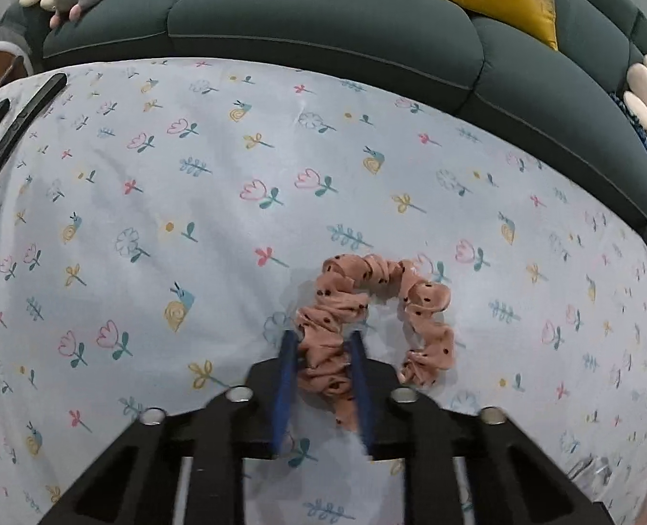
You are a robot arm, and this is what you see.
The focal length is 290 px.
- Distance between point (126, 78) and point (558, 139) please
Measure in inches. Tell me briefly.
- The distance separating point (126, 78) and point (558, 139) is roughly 29.2 in.
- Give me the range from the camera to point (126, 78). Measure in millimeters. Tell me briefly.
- Looking through the camera, point (126, 78) is about 190 mm away.
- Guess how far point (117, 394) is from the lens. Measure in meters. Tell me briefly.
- Measured from the camera, point (117, 394) is 0.106 m away.
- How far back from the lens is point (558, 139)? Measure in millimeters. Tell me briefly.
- Relative to the camera, point (558, 139) sits at a depth of 439 mm.
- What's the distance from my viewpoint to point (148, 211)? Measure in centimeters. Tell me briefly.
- Relative to the camera, point (148, 211) sits at a depth of 14.4 cm.
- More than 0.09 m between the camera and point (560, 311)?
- Yes.
